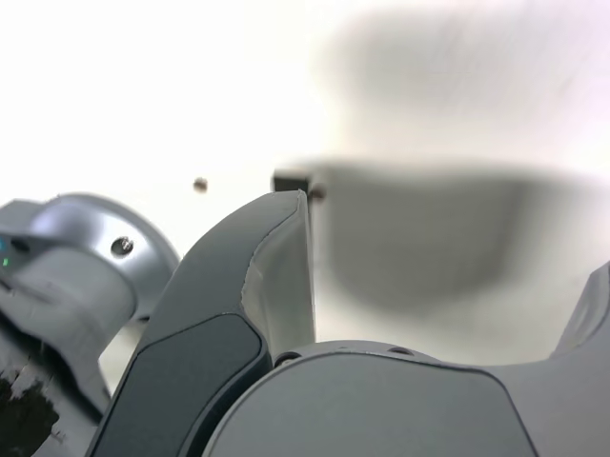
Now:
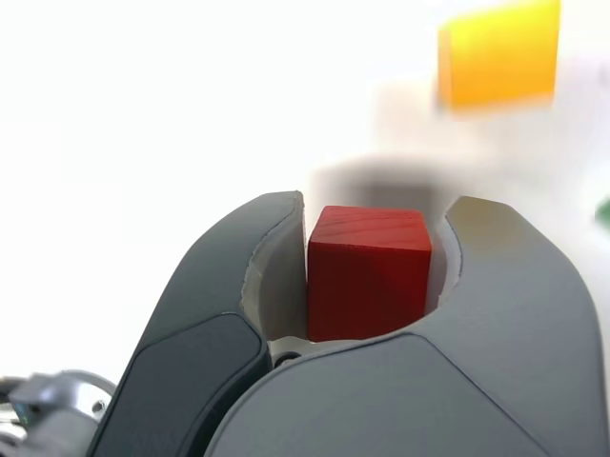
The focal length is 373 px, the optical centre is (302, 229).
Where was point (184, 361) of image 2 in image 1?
on the gripper
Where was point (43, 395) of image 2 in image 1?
[36, 224]
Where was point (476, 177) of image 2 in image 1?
out of view
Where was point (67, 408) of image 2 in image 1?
[73, 246]
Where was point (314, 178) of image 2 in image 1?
out of view
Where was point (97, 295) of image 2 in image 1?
[124, 31]
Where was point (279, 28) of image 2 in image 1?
out of view
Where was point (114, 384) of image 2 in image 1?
[146, 217]
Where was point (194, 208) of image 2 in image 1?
out of view
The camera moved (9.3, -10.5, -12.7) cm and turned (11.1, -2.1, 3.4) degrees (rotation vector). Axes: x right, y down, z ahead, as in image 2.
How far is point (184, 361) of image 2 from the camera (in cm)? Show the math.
Same point in image 1: it moves with the camera, so can't triangulate
Depth ~ 6.7 cm
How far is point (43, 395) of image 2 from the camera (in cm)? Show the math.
Same point in image 1: (36, 224)
Lens distortion: small
Corrected for the turn = (36, 224) rotated by (-11.1, 2.1, -3.4) degrees = (53, 312)
Disparity in y = 312 - 395 = -83 px
Pixels from centre = 312 - 229 = 83 px
Depth = (focal length * move down - pixels from centre * move ahead) / disparity = (373 * (-10.5) - 83 * (-12.7)) / (-83) = (-3916.5 - (-1054.1)) / (-83) = -2862.4 / (-83) = 34.5 cm
